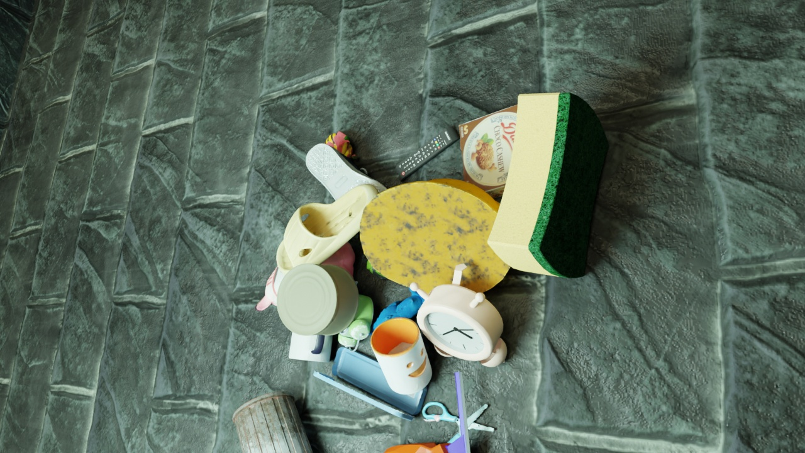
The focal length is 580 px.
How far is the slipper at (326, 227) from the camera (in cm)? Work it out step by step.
Edges: (277, 266), (372, 185)
Real span parallel to the image plane ~ 23.1 cm
Span in the image = sqrt((372 - 277)**2 + (266 - 185)**2) = 125 px
Depth = focal length * real span / span in the image = 580 * 23.1 / 125 = 107.2 cm
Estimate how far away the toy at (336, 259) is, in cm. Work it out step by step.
Edges: (257, 303), (353, 265)
Real span parallel to the image plane ~ 20.9 cm
Span in the image = sqrt((353 - 257)**2 + (303 - 265)**2) = 103 px
Depth = focal length * real span / span in the image = 580 * 20.9 / 103 = 117.7 cm
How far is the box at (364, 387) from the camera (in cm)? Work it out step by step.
Edges: (333, 362), (422, 407)
Real span parallel to the image plane ~ 17.8 cm
Span in the image = sqrt((422 - 333)**2 + (407 - 362)**2) = 100 px
Depth = focal length * real span / span in the image = 580 * 17.8 / 100 = 103.2 cm
